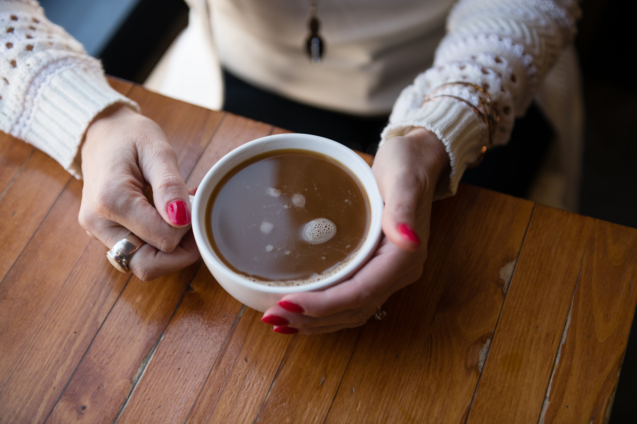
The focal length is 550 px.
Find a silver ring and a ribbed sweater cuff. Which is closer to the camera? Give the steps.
Silver ring: at (124, 251), depth ≈ 32.6 cm
Ribbed sweater cuff: at (69, 112), depth ≈ 37.3 cm
Depths: 32.6 < 37.3
Closer to the camera: silver ring
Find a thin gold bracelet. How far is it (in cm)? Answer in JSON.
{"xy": [483, 103], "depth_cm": 37.7}
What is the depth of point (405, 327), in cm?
32.4
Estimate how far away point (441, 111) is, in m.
0.366
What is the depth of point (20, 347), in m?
0.320
